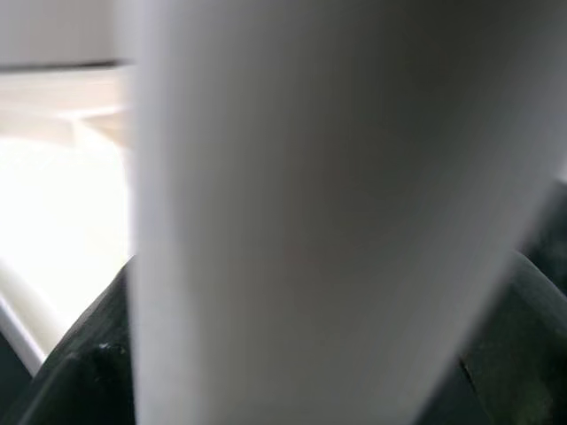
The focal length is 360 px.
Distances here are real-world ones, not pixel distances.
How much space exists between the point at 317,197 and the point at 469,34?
0.034 meters

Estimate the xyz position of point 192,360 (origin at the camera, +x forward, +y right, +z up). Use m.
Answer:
(0.079, -0.020, -0.034)

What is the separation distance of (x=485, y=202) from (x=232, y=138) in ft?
0.233

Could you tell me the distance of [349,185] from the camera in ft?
0.207

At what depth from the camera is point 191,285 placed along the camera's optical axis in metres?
0.071

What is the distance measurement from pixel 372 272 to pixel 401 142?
2.4cm

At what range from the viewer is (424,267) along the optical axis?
6.9 cm

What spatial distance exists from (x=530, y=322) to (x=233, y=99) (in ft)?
0.252

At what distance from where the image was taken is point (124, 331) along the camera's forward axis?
0.209 feet

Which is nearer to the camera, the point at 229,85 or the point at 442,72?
the point at 442,72

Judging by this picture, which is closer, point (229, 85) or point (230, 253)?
point (230, 253)

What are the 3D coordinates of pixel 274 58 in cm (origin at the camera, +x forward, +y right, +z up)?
(6.3, -0.2, 2.6)

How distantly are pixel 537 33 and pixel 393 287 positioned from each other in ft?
0.201

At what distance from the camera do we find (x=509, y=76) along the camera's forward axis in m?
0.074

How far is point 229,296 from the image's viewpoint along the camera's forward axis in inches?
2.78

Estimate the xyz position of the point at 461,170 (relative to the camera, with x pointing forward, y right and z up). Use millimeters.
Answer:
(78, 39, 8)

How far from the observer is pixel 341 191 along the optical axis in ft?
0.197

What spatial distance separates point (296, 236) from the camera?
2.42 inches

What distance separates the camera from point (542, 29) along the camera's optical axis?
0.079 meters

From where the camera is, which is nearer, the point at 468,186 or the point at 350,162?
the point at 350,162
